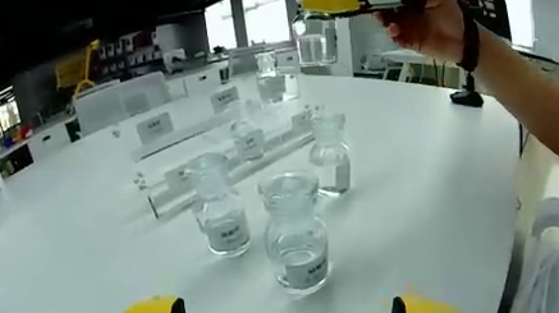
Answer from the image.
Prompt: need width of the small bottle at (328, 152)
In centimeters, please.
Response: 4.2 centimeters

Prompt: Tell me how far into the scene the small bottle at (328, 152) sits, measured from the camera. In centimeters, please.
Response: 28.9 centimeters

